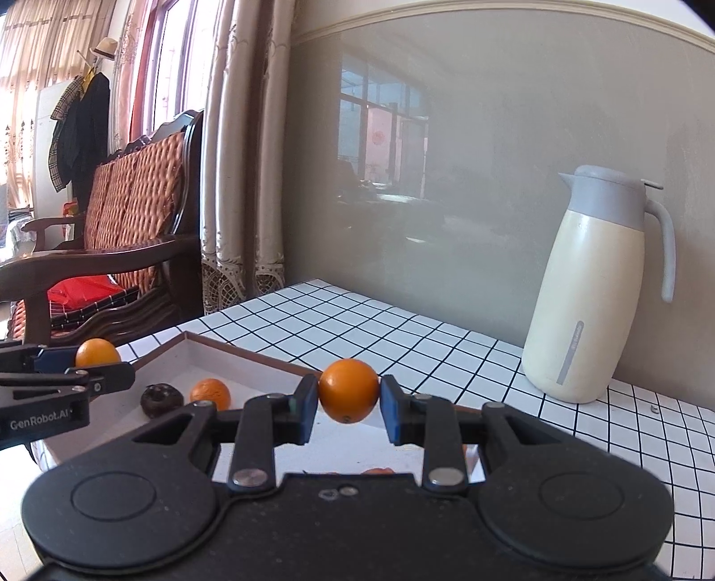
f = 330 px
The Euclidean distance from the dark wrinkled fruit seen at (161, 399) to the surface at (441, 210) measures 19 inches.
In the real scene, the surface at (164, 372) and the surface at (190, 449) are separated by 12 inches, point to point.
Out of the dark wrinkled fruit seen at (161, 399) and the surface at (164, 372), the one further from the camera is the surface at (164, 372).
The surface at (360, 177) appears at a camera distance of 23 inches.
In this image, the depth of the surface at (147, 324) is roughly 28 inches.
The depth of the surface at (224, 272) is 26 inches.
